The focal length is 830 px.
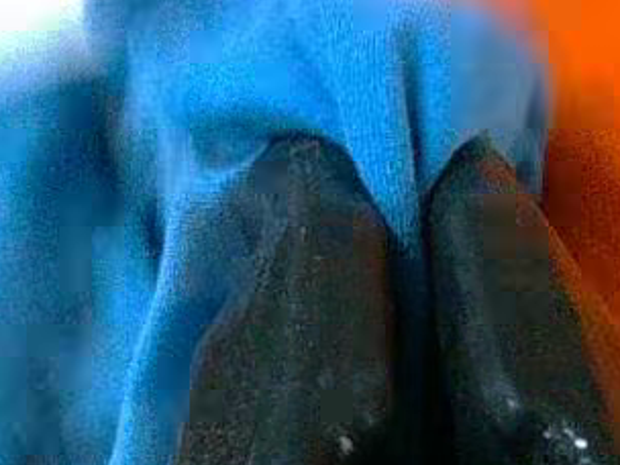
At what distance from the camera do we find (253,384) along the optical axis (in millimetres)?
63

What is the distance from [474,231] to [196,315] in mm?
34

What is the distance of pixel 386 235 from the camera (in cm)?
7.6

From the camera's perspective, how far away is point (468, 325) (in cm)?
6.6

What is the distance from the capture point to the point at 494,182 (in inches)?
3.04

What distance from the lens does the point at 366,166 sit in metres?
0.079

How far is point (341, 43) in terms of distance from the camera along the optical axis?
0.273ft

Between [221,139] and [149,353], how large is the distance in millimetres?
25

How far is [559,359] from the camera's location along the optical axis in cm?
6.2

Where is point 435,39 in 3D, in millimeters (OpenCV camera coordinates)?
(13, -19, 82)

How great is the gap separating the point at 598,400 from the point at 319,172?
0.033 m

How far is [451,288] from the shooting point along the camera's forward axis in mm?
69

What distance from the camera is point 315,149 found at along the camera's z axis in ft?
0.280

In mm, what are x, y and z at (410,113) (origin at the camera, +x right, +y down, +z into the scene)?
(10, -12, 81)

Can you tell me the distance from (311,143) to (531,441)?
3.9cm

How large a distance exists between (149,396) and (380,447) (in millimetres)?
39

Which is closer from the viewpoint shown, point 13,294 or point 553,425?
point 553,425

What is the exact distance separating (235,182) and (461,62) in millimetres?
27

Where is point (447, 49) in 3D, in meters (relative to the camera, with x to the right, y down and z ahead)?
(0.014, -0.018, 0.082)
